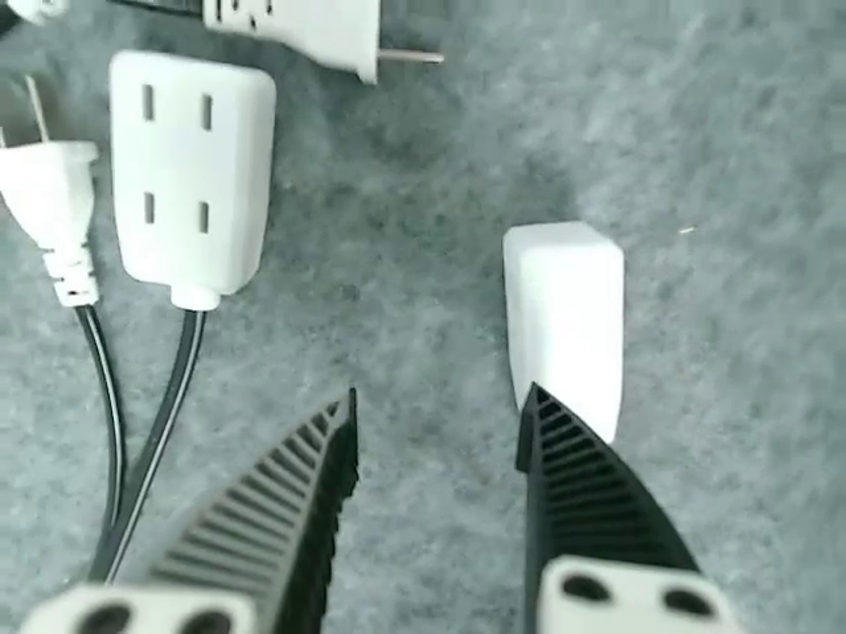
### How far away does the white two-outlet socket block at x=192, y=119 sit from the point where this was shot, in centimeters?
Roughly 12 centimeters from the viewpoint.

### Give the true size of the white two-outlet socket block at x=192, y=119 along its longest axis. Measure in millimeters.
Approximately 52 millimeters.

